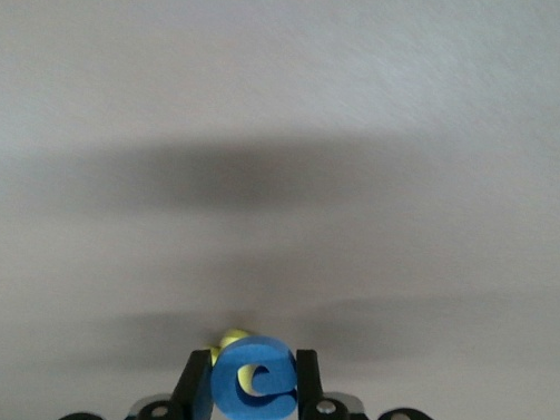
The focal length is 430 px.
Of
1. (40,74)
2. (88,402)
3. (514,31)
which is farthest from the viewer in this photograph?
(88,402)

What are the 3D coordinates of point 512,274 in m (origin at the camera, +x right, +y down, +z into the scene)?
(0.097, 0.027, 0.177)

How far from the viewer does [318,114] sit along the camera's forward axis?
0.565 ft

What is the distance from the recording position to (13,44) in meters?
0.178

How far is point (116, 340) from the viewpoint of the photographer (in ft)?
0.659

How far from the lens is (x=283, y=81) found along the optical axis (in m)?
0.171

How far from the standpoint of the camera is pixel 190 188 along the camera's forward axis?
18.3cm

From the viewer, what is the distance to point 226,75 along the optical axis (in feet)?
0.567

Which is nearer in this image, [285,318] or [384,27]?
[384,27]

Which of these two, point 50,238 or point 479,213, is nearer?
point 479,213

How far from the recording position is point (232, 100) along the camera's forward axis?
6.87 inches

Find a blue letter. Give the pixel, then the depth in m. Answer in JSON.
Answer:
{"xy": [254, 382], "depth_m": 0.147}

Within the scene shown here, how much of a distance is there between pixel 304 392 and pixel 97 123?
5.33 inches

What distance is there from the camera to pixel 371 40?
0.542 ft

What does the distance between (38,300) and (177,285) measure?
0.225 ft

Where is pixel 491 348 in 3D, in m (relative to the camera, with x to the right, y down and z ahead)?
(0.092, 0.060, 0.184)

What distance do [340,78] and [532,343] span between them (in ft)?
0.455

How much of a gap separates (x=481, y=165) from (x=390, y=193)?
0.037m
